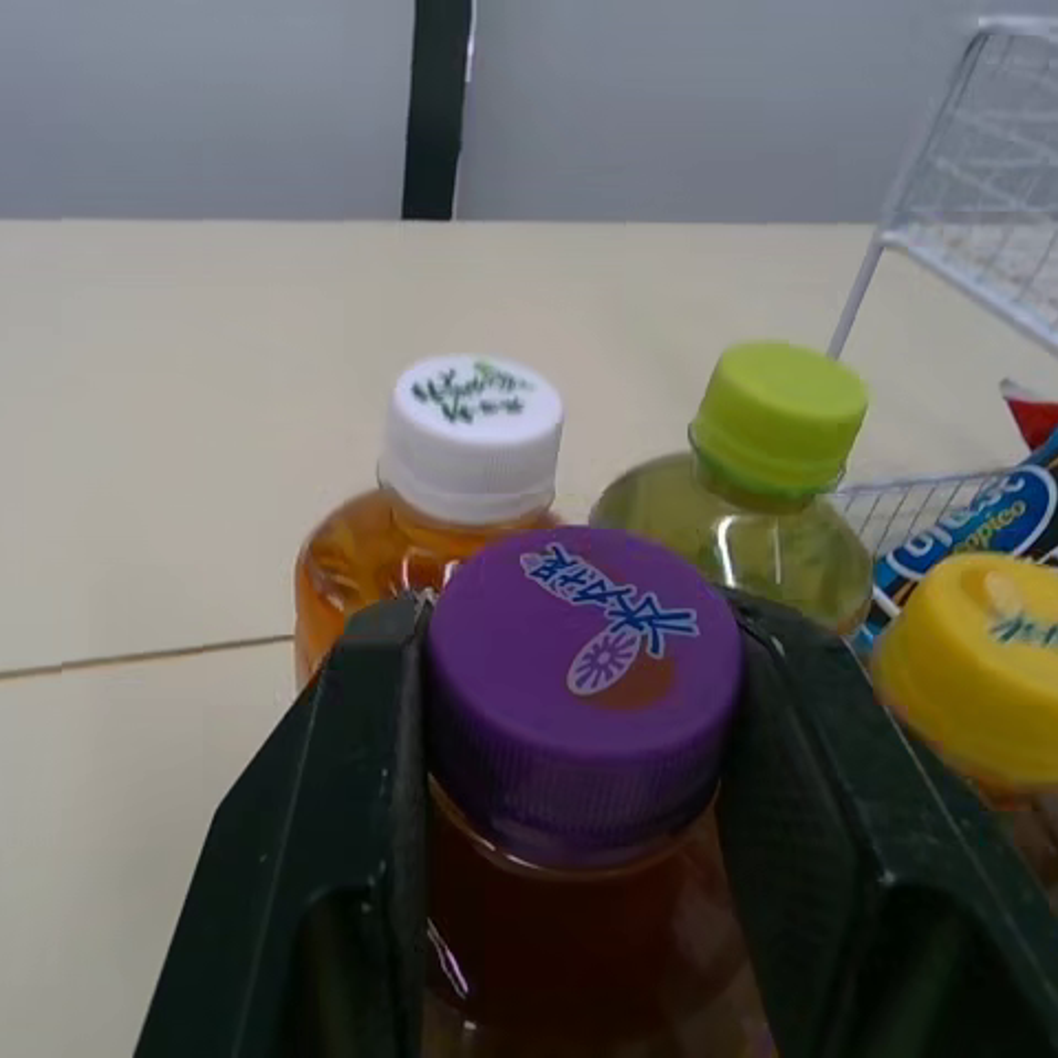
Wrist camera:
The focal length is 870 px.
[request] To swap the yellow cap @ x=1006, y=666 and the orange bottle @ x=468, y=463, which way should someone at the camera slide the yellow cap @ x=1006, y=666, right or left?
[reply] Left.
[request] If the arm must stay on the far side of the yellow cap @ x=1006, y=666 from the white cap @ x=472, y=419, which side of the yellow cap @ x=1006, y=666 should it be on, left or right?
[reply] Right.
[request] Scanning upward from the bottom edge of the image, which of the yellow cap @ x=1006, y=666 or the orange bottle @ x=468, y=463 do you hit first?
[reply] The yellow cap.
